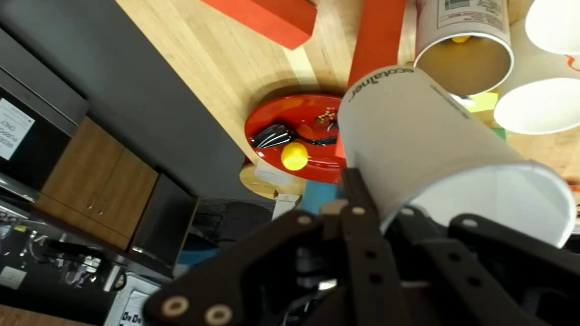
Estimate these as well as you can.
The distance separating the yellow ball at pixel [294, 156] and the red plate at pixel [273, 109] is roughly 0.106 meters.
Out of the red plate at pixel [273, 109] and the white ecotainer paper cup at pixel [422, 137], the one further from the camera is the red plate.
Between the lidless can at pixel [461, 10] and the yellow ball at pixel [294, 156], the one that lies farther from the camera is the yellow ball.
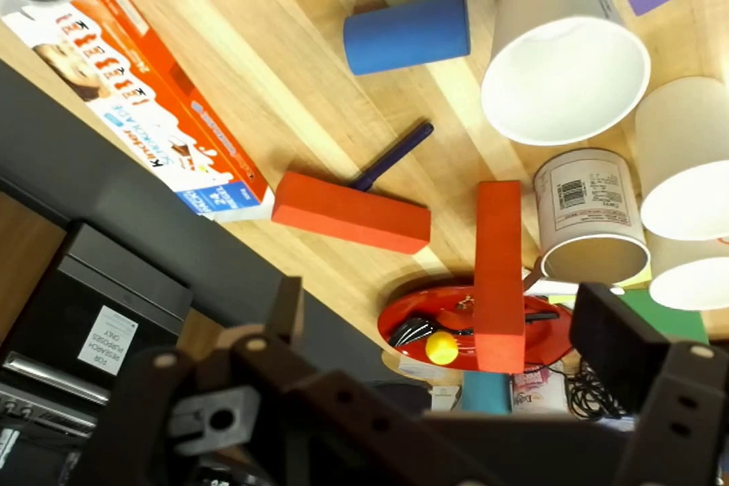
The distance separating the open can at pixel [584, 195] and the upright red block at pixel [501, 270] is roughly 0.083 meters.
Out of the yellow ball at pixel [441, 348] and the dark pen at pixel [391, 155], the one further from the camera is the yellow ball.
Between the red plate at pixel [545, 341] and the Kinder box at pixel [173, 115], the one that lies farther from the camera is the red plate.
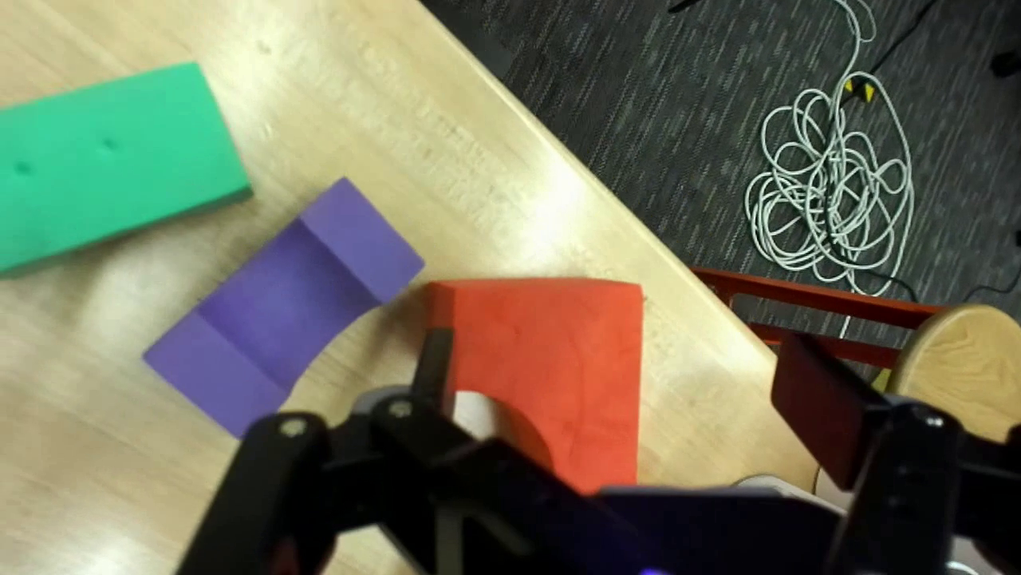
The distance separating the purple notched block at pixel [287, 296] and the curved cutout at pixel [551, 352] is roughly 0.087 meters.
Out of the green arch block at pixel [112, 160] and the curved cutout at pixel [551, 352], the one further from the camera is the curved cutout.
